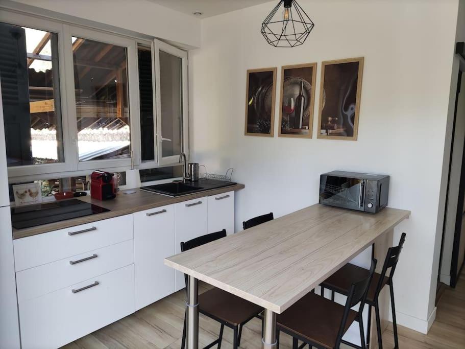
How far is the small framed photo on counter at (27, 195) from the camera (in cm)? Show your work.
Opposite edges: (13, 195), (41, 191)
Actual span ~ 20.1 cm
Span in the image = sqrt((41 - 13)**2 + (195 - 191)**2) = 28 px
Focal length ~ 340 px
Depth = focal length * actual span / span in the image = 340 * 20.1 / 28 = 244.1 cm
